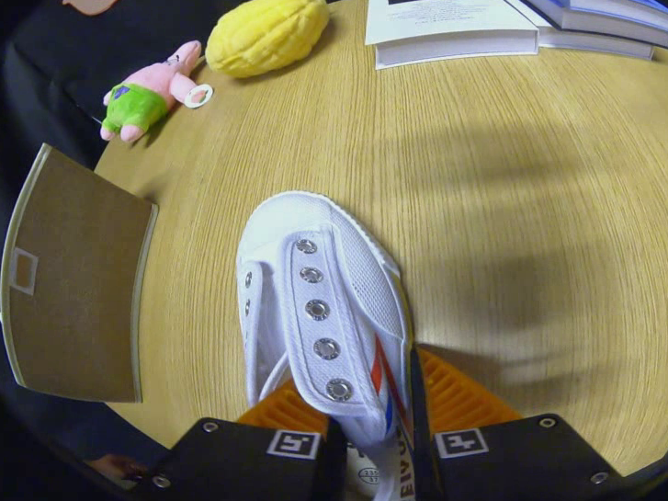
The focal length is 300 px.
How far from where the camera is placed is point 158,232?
323mm

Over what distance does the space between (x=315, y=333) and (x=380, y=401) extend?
42 mm

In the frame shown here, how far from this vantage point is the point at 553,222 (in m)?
0.159

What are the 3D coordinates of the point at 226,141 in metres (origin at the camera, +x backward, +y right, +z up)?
(-0.319, -0.131, 0.143)

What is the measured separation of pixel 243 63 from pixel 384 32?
178 mm

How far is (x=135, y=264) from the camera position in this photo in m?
0.305

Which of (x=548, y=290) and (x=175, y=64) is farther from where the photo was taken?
(x=175, y=64)

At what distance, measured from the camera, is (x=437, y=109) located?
0.217 m

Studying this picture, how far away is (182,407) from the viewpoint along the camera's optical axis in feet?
0.797

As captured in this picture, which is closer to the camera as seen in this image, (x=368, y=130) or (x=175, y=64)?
(x=368, y=130)

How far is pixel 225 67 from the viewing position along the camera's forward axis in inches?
11.88

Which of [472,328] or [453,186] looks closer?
[472,328]

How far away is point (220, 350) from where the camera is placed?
0.238m

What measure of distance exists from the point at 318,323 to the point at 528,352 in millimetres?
130

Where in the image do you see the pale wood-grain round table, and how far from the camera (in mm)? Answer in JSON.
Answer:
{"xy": [564, 192], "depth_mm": 159}

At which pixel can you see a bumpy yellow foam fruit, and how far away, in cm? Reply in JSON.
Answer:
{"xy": [267, 31], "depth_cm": 25.3}

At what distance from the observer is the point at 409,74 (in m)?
0.242

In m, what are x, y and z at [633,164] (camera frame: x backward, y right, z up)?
(-0.135, 0.227, 0.073)

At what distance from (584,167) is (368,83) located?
0.221 metres

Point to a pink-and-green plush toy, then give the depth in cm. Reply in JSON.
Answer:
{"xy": [151, 93], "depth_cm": 36.5}
